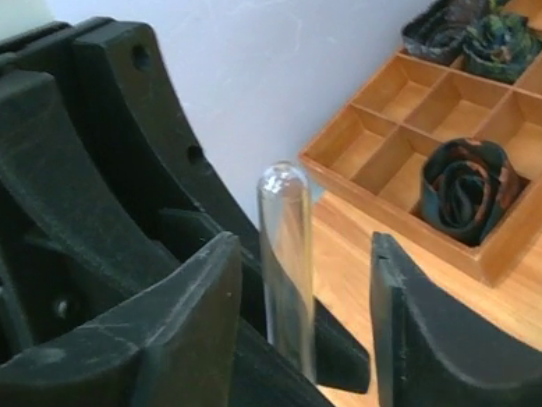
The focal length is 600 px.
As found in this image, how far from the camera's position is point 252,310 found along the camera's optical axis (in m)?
0.170

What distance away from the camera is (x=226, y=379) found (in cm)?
12.9

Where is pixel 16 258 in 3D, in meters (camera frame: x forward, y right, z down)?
(0.147, -0.059, 0.013)

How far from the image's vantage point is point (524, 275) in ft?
1.623

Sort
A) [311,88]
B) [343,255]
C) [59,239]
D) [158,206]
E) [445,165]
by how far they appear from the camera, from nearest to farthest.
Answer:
[59,239] → [158,206] → [445,165] → [343,255] → [311,88]

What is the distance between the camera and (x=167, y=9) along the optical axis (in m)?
0.558

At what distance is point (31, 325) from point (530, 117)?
0.540m

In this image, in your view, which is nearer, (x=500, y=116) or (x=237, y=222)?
(x=237, y=222)

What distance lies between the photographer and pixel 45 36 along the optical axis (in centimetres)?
16.8

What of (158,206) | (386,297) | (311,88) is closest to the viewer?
(386,297)

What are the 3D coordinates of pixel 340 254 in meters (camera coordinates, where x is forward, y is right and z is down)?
(0.616, 0.073, 0.052)

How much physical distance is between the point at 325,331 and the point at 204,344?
0.069 metres

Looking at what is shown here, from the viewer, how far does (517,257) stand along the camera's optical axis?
506 millimetres

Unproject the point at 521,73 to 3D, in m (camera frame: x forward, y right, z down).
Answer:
(0.570, 0.251, -0.130)

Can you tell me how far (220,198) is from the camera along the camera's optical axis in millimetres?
174

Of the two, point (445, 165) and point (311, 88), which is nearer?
point (445, 165)

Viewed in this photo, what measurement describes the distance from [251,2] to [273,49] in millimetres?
58

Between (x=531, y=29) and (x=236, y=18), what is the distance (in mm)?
307

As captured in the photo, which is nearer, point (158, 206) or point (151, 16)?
point (158, 206)

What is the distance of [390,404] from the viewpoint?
0.330 feet

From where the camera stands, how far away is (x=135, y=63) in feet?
0.544

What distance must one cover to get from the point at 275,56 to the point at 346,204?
0.177 metres

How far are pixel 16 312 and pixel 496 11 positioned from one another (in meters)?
0.610
